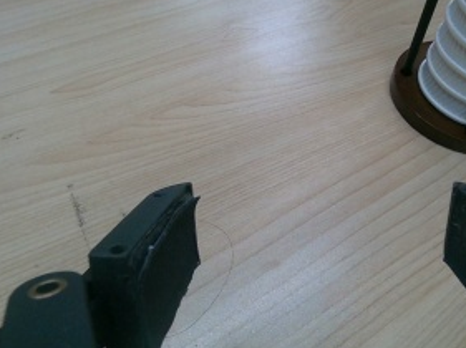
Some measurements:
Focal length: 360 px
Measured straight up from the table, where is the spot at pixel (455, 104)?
Its height is 2.2 cm.
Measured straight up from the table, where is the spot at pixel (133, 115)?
It's 0.0 cm up.
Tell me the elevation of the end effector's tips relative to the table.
I'd estimate 7.4 cm.
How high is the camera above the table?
The camera is at 17.2 cm.
